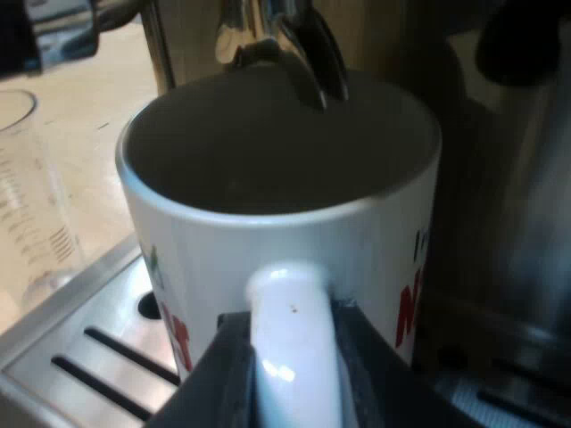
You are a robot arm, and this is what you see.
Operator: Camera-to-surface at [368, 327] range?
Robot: 3.7 in
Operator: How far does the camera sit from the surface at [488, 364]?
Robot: 7.7 in
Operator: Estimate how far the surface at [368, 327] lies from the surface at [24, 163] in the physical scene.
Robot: 8.0 in
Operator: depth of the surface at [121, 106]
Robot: 19.6 in
